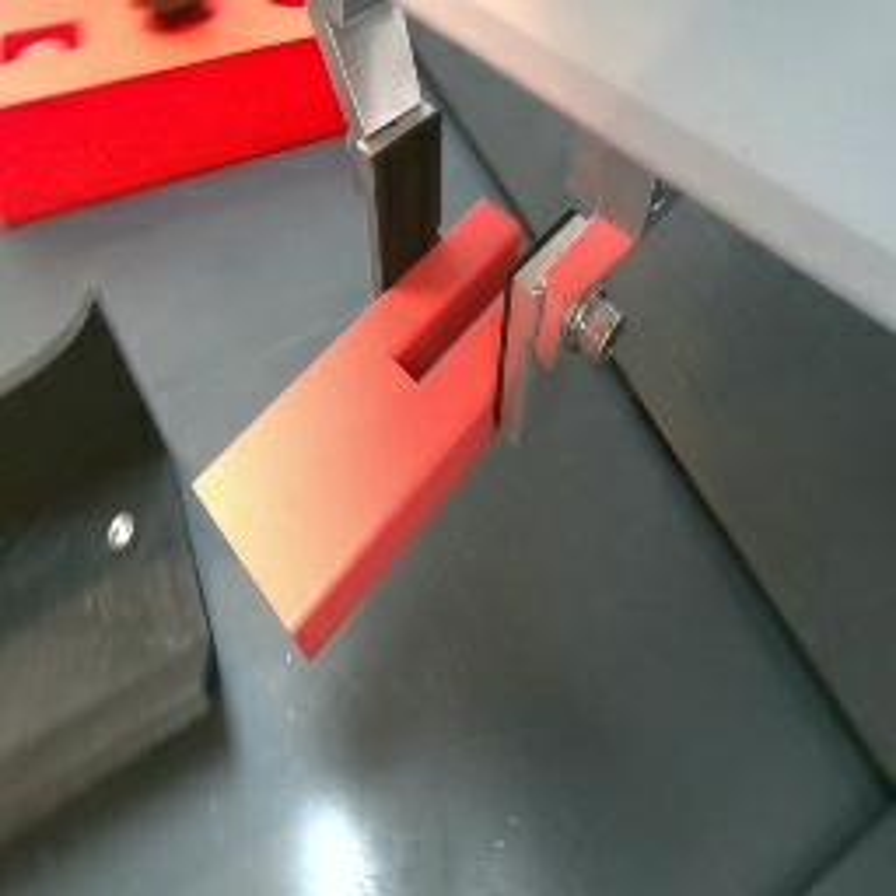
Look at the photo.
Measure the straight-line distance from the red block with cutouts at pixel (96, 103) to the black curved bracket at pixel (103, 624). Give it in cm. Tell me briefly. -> Roughly 21.2 cm in a straight line.
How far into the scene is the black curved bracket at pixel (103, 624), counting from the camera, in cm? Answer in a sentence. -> It's roughly 20.5 cm from the lens.
